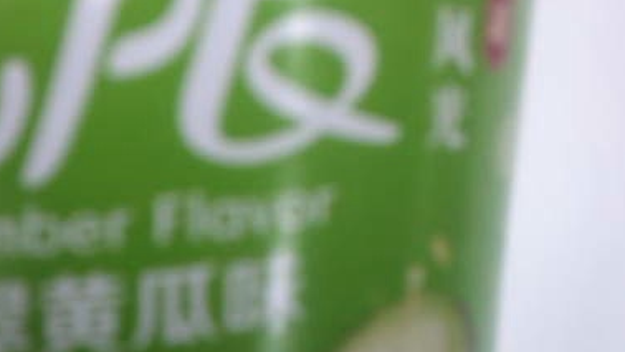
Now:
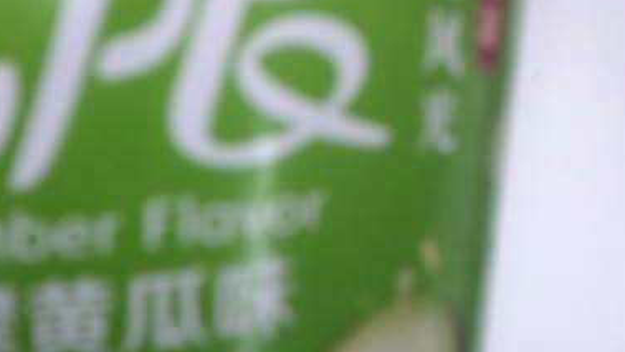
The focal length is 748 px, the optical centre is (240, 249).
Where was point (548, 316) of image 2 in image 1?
out of view
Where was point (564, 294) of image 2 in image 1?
out of view
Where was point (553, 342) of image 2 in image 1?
out of view
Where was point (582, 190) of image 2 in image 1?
out of view
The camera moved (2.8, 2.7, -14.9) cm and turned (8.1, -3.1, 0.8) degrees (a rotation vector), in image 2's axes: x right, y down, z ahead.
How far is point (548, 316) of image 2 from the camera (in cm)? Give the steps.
Match in image 1: out of view, so can't triangulate
Estimated depth: about 28.5 cm
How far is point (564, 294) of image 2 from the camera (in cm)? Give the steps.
Match in image 1: out of view, so can't triangulate
Estimated depth: about 28.3 cm
